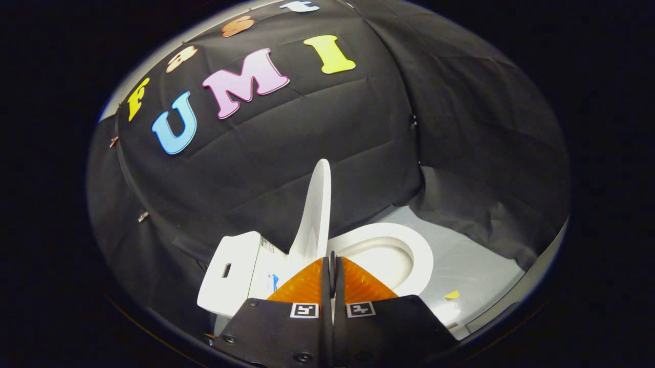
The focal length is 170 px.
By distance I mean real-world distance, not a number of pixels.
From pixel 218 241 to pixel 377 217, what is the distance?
1284 mm

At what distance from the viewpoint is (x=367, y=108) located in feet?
2.397

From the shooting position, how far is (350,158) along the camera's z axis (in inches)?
33.84

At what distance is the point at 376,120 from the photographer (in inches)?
30.61

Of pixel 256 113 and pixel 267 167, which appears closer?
pixel 256 113

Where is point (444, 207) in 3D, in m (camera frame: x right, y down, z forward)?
(0.790, 0.167, 0.955)

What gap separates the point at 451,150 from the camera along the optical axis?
68.4 cm

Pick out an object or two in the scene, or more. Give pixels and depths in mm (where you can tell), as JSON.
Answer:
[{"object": "glossy white oval toilet seat", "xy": [414, 255]}, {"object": "small yellow scrap", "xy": [452, 295]}, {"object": "smooth white plastic toilet lid", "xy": [314, 211]}, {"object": "boxy white tank", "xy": [230, 278], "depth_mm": 330}, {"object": "pale grey floor", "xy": [471, 266]}]

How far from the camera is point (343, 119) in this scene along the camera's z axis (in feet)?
2.432

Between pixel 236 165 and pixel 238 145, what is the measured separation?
0.117 meters

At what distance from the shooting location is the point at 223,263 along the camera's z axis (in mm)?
405

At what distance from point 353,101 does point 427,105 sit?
1.277 ft

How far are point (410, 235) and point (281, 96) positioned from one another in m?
0.834

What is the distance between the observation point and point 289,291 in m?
0.083

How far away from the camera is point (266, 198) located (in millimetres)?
864

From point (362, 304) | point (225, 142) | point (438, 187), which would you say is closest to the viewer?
point (362, 304)

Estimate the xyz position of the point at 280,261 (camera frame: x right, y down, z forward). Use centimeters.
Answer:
(-18.4, 31.0, 51.1)
